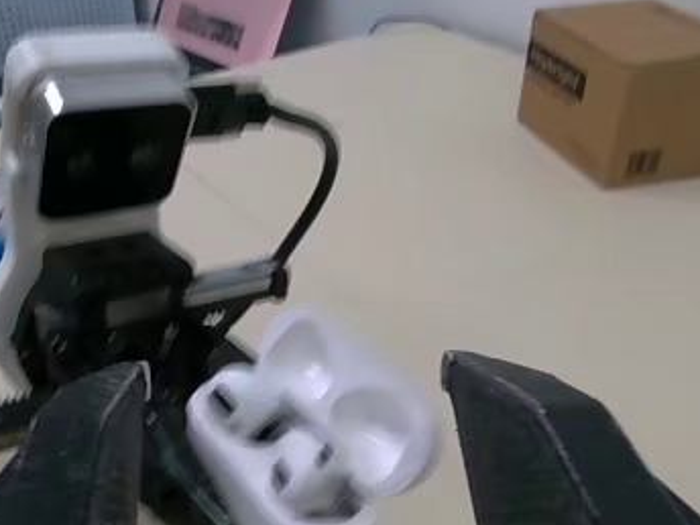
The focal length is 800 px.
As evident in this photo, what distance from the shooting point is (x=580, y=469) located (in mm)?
71

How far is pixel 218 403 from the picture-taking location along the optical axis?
0.220 meters

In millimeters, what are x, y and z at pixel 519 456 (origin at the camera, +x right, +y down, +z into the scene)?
(16, 19, 81)

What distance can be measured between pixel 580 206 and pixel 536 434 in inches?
21.86

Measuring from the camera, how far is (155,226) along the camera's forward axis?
0.837 feet

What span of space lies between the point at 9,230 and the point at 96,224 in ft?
0.089

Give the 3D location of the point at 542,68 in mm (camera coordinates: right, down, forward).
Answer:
(152, -157, 684)

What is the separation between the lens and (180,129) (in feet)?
0.750

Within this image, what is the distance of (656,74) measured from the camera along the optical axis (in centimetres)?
58.8

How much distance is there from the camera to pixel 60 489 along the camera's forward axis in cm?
6.5

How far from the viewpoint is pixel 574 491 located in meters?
0.070

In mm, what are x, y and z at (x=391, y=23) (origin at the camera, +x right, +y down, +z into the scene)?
(47, -295, 1022)

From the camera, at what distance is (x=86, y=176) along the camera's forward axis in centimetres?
22.2

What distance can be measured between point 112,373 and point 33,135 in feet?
0.457

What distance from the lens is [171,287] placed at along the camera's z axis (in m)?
0.252
